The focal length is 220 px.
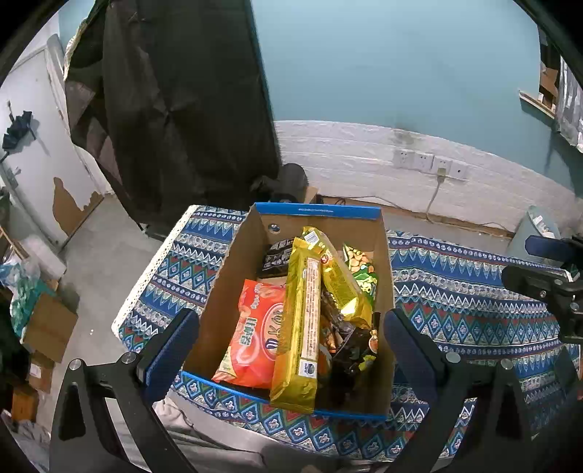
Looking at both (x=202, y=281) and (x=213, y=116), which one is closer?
(x=202, y=281)

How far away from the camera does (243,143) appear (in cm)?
69.4

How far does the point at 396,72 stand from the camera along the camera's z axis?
0.524 m

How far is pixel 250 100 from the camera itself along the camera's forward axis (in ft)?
2.140

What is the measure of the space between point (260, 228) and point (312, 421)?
0.341 m

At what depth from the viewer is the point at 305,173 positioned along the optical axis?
3.303ft

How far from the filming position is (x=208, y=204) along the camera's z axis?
2.103 ft

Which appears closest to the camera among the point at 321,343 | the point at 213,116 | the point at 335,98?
the point at 321,343

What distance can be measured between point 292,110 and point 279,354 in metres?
0.872

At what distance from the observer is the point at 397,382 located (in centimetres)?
24.6

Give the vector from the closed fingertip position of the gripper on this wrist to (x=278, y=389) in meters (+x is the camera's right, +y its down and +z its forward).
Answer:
(-0.011, 0.094, 0.040)

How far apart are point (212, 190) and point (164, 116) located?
277 millimetres

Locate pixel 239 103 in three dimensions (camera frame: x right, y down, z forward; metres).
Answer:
(-0.165, -0.459, 0.603)

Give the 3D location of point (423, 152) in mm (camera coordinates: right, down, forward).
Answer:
(526, -368, 716)

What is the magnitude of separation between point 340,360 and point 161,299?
384mm

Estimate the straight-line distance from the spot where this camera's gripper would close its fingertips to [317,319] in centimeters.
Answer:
10.9

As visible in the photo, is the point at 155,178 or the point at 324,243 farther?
the point at 155,178

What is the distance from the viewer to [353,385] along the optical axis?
215 millimetres

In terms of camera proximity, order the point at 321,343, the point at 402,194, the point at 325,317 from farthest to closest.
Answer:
the point at 402,194, the point at 325,317, the point at 321,343

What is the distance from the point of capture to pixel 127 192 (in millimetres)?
577

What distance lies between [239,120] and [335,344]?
27.20 inches

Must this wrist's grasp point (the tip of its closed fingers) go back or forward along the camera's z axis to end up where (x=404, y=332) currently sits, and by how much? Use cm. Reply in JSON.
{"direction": "back", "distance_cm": 5.0}

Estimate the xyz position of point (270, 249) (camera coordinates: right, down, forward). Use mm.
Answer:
(-38, 8, 430)

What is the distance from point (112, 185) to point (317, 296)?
101.3 centimetres

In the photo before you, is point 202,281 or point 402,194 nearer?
point 202,281

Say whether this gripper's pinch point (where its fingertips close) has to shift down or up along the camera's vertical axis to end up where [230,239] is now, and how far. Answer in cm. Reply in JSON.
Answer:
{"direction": "up", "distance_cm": 4.8}

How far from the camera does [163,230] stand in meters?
1.063
